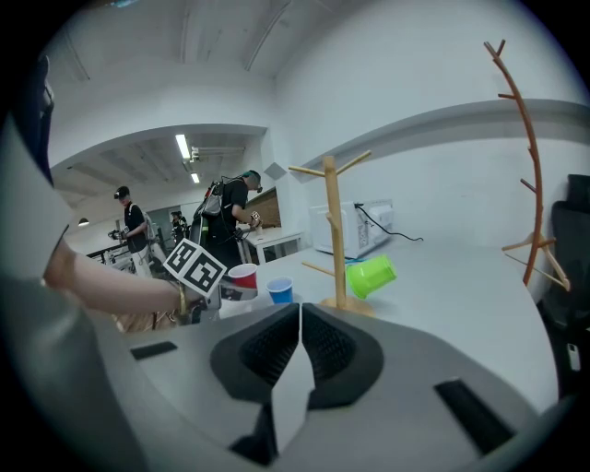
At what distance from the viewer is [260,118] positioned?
1.463 m

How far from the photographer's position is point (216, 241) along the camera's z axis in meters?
1.273

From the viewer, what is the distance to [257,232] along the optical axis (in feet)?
5.442

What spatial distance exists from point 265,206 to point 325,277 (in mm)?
2684

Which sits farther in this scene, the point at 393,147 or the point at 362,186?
the point at 362,186

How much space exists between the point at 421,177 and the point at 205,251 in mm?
1119

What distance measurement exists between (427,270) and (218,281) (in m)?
0.630

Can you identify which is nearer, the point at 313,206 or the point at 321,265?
the point at 321,265

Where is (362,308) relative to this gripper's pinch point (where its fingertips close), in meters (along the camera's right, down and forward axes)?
(0.158, 0.128, 0.188)

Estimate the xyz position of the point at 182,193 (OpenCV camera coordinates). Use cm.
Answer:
(-479.8, -164.2, 452.6)

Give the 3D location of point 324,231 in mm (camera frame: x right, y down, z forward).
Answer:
(122, -8, 702)

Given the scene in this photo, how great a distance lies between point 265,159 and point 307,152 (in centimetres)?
70.7

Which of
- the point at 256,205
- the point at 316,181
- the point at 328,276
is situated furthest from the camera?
the point at 256,205

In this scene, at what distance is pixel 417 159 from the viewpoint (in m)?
0.674

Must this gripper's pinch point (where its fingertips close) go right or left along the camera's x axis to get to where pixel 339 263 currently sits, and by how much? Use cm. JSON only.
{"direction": "right", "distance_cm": 8.0}

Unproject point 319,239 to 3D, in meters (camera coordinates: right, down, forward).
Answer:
(0.105, 0.031, 0.750)

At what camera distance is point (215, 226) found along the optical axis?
4.071 ft

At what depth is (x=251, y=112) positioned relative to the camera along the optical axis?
4.532ft

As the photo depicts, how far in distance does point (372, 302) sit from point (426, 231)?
0.773 metres

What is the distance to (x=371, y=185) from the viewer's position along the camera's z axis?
3.285 ft

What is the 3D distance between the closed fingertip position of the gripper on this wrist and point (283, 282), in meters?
0.285

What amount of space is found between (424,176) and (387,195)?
0.957 feet

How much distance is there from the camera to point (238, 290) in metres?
0.271

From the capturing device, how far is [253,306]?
1.219ft

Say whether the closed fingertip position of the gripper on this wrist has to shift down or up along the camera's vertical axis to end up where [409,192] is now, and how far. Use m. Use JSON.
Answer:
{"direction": "up", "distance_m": 0.330}

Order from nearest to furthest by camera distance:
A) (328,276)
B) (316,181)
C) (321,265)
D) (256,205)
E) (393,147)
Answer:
(328,276) → (321,265) → (393,147) → (316,181) → (256,205)
